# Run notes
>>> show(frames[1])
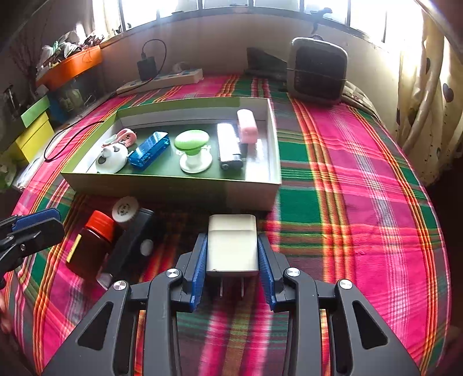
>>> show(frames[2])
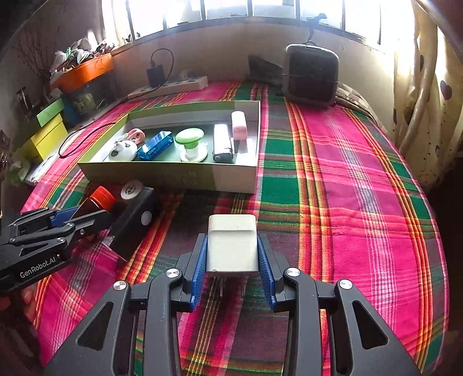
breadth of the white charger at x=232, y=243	3.1 cm
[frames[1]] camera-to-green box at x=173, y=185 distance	13.0 cm
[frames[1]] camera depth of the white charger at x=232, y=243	10.8 cm
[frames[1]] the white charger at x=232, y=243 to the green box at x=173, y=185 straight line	6.2 cm
